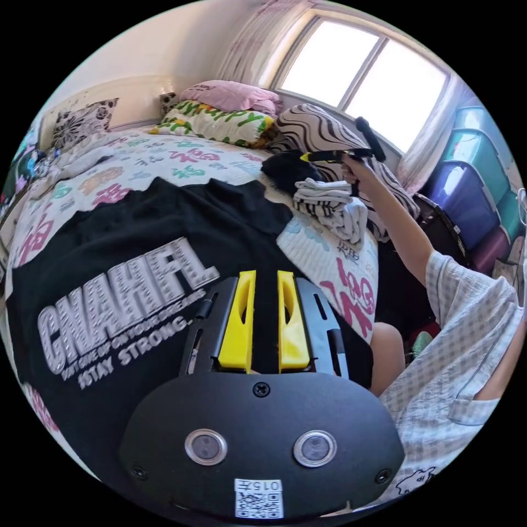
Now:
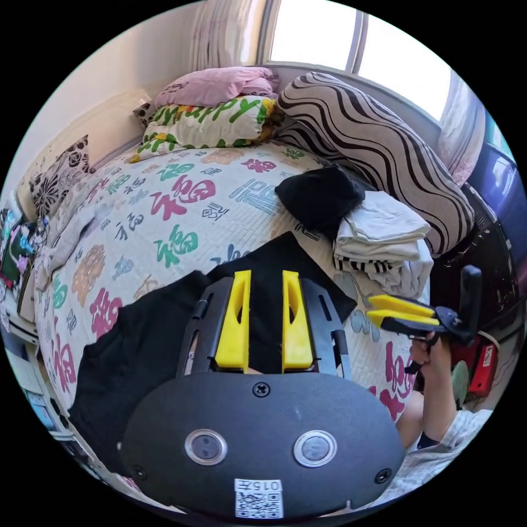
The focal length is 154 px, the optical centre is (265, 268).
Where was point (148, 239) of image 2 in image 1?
[166, 167]
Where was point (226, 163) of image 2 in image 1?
[228, 150]
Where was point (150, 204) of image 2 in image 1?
[168, 154]
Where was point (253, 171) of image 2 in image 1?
[247, 158]
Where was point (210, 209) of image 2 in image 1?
[215, 165]
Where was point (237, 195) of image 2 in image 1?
[235, 164]
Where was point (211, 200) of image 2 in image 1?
[215, 162]
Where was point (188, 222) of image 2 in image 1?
[199, 166]
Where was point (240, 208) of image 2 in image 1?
[236, 170]
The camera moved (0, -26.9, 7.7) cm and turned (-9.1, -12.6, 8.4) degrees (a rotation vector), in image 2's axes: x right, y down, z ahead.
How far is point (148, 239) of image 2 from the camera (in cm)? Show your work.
Same point in image 1: (166, 167)
Lens distortion: too large to triangulate
Estimated depth: about 30.6 cm
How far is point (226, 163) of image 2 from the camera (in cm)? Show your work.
Same point in image 1: (228, 150)
Lens distortion: too large to triangulate
Estimated depth: about 48.7 cm
